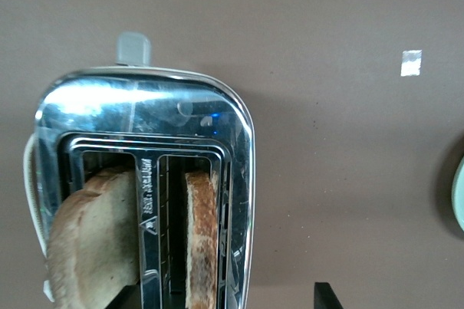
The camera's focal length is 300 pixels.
[INFO] the bread slice at <202, 192> left/right from fingers (millimeters): left 19
[INFO] the toaster L/R of the jaws: left
[INFO] the toaster forward distance from tips along the approach axis (millimeters): 40
[INFO] the bread slice at <202, 192> offset from the fingertips along pointing direction (millimeters): 29
